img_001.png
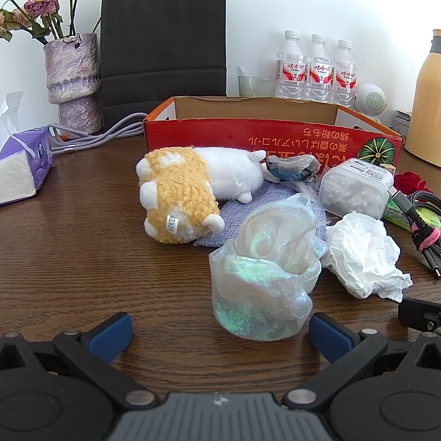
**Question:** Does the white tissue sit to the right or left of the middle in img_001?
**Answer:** right

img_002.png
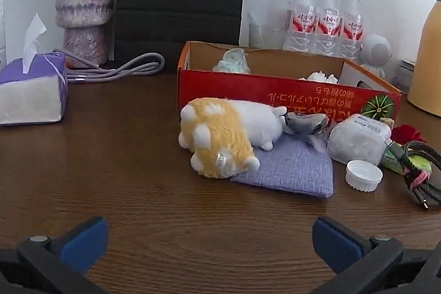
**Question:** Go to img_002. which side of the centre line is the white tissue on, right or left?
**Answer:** left

